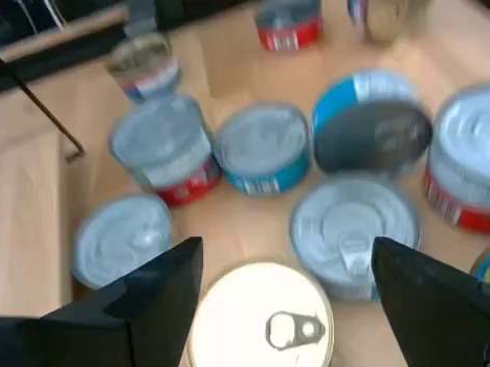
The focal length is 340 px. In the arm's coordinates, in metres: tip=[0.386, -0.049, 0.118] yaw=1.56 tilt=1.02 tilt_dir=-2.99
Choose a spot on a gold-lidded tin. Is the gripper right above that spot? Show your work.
Gold-lidded tin: at (142, 62)
Where the gripper would land: (325, 331)
Gap right in the picture ≈ -0.186 m
Gap up in the picture ≈ 0.328 m
Picture right, in the arm's axes = (cos(yaw), sin(yaw)) = (cos(1.56), sin(1.56)) = (0.011, 1.000)
Picture up, in the arm's axes = (-sin(yaw), cos(yaw)) = (-1.000, 0.011)
Move = gap right × picture right + gap up × picture up = -0.186 × (0.011, 1.000) + 0.328 × (-1.000, 0.011) = (-0.330, -0.182) m
Target = tip + move = (0.386, -0.049) + (-0.330, -0.182) = (0.056, -0.231) m
Length of the move = √((-0.330)² + (-0.182)²) = 0.377 m
Lined up (within 0.02 m)? 0.377 ≥ 0.02, so no
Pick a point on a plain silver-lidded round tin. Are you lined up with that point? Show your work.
Plain silver-lidded round tin: at (124, 236)
Where the gripper would land: (325, 331)
Gap right in the picture ≈ -0.153 m
Gap up in the picture ≈ 0.084 m
Picture right, in the arm's axes = (cos(yaw), sin(yaw)) = (cos(1.56), sin(1.56)) = (0.011, 1.000)
Picture up, in the arm's axes = (-sin(yaw), cos(yaw)) = (-1.000, 0.011)
Move = gap right × picture right + gap up × picture up = -0.153 × (0.011, 1.000) + 0.084 × (-1.000, 0.011) = (-0.086, -0.152) m
Target = tip + move = (0.386, -0.049) + (-0.086, -0.152) = (0.300, -0.201) m
Length of the move = √((-0.086)² + (-0.152)²) = 0.175 m
Lined up (within 0.02 m)? 0.175 ≥ 0.02, so no
